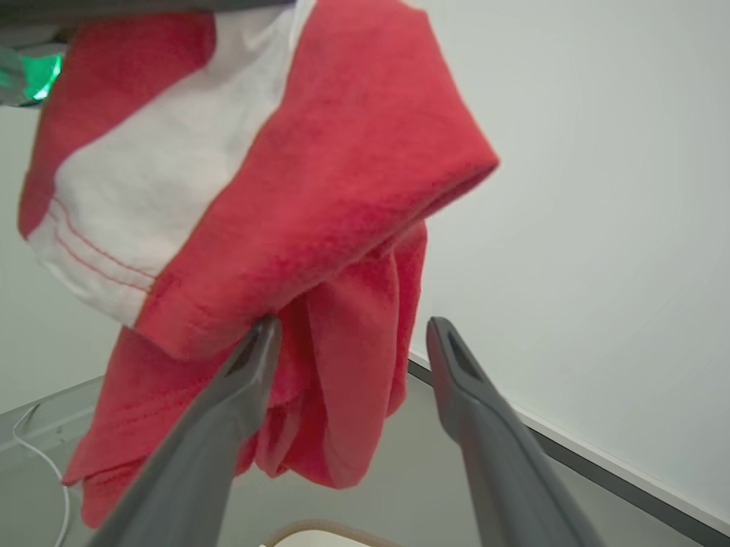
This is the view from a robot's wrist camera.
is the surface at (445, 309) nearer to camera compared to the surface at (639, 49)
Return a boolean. false
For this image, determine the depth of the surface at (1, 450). ~0.461 m
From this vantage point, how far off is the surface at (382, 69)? ~0.088 m
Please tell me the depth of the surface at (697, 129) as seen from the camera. ~0.482 m
